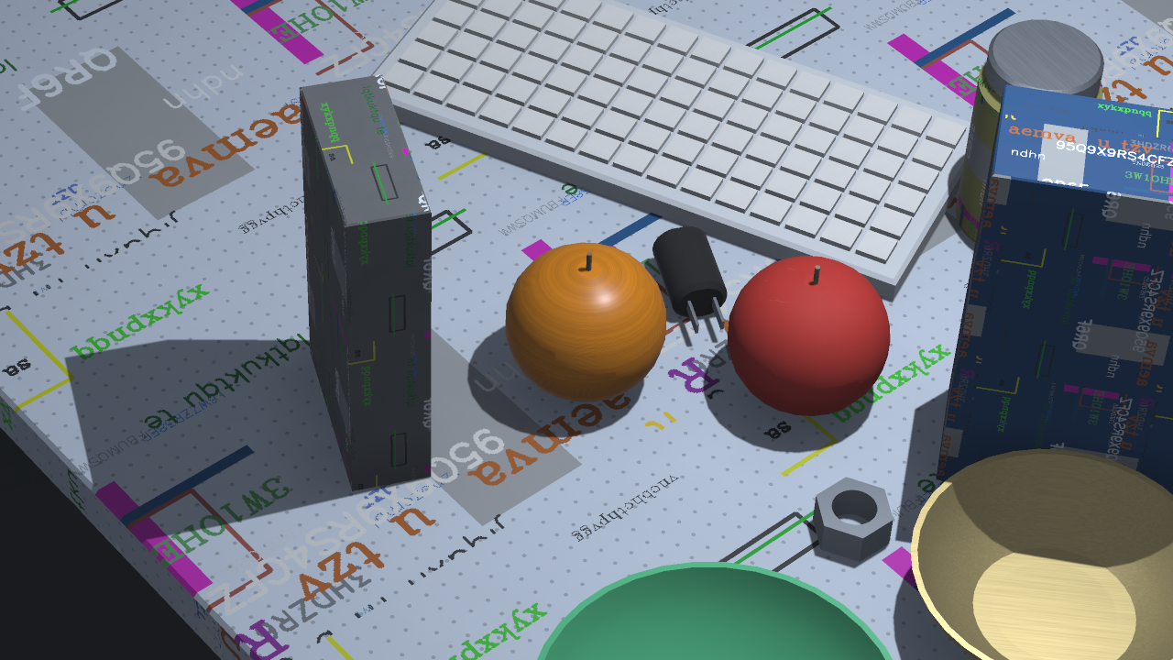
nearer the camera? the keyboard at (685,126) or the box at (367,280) the box
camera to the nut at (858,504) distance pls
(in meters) 1.38 meters
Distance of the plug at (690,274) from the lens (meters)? 1.45 meters
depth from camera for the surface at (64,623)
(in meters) 2.20 meters
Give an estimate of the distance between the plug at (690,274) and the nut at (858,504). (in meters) 0.15 meters
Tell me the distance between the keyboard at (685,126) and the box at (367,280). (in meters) 0.30 meters
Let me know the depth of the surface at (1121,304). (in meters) 1.30 meters
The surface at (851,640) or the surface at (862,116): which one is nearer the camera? the surface at (851,640)
